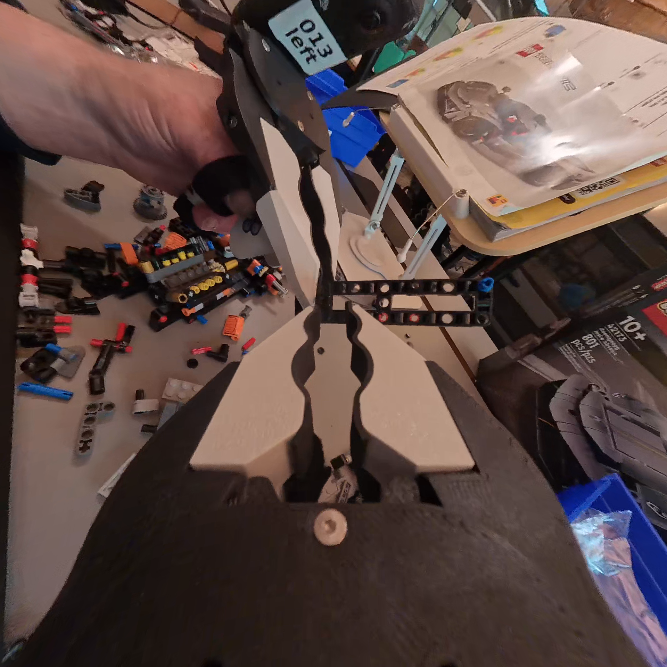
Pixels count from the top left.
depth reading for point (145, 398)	19.6 cm
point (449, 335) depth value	50.1 cm
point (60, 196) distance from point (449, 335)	52.8 cm
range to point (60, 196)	24.3 cm
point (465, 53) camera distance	44.6 cm
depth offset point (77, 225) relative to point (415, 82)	-18.8 cm
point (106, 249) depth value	23.7 cm
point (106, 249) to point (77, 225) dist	3.2 cm
